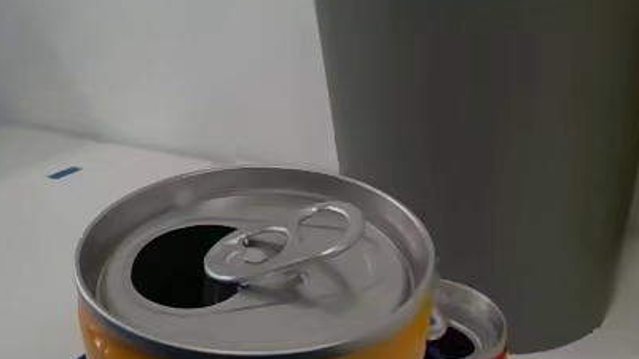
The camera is twenty-three centimetres above the table.
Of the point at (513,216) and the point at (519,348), the point at (519,348) is lower.
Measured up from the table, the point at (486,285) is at four centimetres.
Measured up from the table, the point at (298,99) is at eight centimetres.
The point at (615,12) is eighteen centimetres above the table.
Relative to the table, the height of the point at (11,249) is zero centimetres.
